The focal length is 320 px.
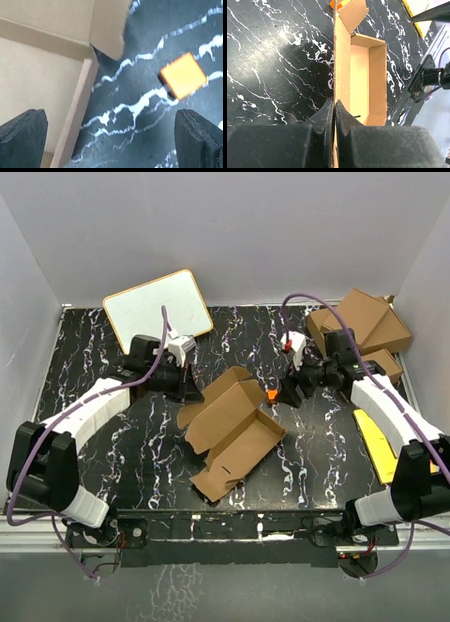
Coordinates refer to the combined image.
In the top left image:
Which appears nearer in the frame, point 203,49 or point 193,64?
point 193,64

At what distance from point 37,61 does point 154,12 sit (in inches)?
4.58

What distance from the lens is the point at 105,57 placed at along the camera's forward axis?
0.292 m

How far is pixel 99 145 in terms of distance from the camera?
0.289m

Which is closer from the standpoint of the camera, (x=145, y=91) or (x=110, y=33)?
(x=110, y=33)

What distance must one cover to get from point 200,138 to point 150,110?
169 mm

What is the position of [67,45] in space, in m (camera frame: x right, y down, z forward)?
(-0.035, -0.031, 0.262)

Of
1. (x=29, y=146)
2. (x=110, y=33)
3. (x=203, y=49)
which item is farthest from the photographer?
(x=203, y=49)

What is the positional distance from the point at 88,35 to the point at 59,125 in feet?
0.310

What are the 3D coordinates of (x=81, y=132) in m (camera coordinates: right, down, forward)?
(-0.027, 0.044, 0.291)

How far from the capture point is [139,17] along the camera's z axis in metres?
0.291

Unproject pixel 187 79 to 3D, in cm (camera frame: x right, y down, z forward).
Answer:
(6.2, -0.4, 25.5)

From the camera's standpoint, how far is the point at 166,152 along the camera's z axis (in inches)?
11.11

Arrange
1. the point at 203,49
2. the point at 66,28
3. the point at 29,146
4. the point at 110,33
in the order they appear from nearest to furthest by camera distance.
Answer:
the point at 29,146 < the point at 110,33 < the point at 66,28 < the point at 203,49

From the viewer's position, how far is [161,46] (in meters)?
0.287

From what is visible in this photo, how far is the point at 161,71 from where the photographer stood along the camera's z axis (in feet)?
0.849

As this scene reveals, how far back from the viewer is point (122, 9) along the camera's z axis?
18.9 centimetres

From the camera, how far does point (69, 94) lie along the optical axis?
0.959 ft

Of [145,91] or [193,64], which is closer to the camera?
[193,64]

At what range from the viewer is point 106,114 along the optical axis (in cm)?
29.0

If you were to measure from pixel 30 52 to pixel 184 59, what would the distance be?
0.463ft
